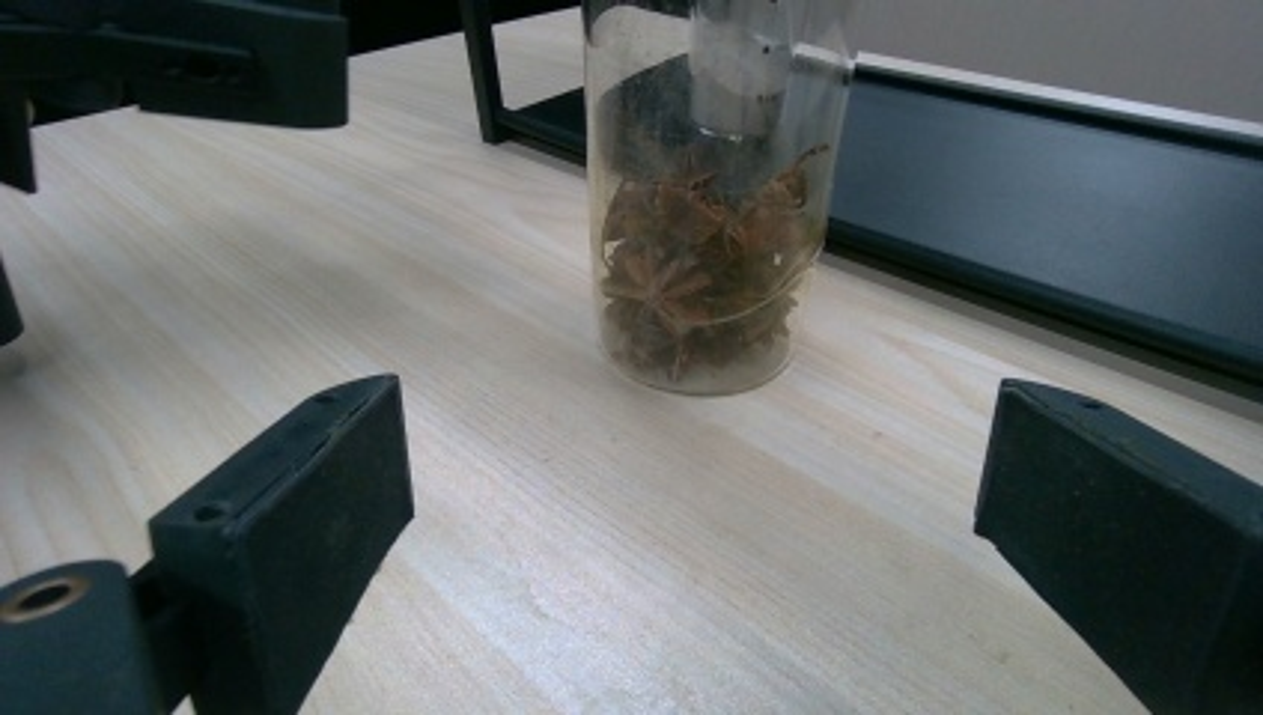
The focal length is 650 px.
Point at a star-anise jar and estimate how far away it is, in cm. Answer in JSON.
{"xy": [716, 81], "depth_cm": 14.4}
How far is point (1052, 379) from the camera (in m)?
0.194
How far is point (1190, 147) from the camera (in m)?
0.308
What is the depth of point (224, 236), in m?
0.262
